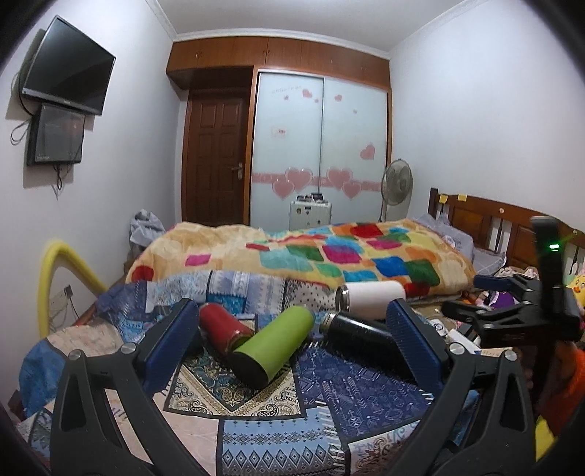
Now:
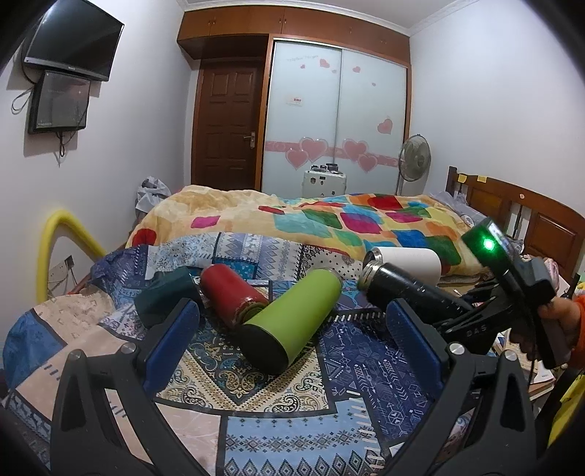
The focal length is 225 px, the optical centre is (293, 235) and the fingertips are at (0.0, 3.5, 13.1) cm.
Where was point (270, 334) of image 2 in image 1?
[254, 359]
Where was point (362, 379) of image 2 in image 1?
[328, 392]
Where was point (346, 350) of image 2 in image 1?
[316, 370]
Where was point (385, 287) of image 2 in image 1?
[342, 329]
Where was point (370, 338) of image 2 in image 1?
[338, 360]
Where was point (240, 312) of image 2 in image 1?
[230, 342]
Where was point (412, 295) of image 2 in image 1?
[365, 334]
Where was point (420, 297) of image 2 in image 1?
[371, 335]
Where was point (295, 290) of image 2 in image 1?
[275, 323]
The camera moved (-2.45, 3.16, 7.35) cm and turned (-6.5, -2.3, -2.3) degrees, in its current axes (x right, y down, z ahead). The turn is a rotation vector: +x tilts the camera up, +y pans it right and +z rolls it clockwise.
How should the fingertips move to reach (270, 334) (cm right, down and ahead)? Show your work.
Same point in image 1: (254, 359)
Lens distortion: too large to triangulate
Estimated depth ≈ 19.3 cm
Right of the camera ≈ -2.1 cm
Down from the camera ≈ 9.1 cm
From the fingertips = (right, down, depth) - fingertips = (-2.1, 9.1, 19.3) - (0.0, 3.5, 13.1) = (-2.1, 5.6, 6.2) cm
If I closed now, would that point be between the fingertips? no
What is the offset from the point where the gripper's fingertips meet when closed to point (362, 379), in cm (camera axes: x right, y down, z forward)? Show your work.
Same point in image 1: (328, 392)
Lens distortion: too large to triangulate
Estimated depth ≈ 20.4 cm
Right of the camera ≈ 7.7 cm
Down from the camera ≈ 15.9 cm
From the fingertips = (right, down, depth) - fingertips = (7.7, 15.9, 20.4) - (0.0, 3.5, 13.1) = (7.7, 12.4, 7.3) cm
If I closed now, would that point be between the fingertips? no
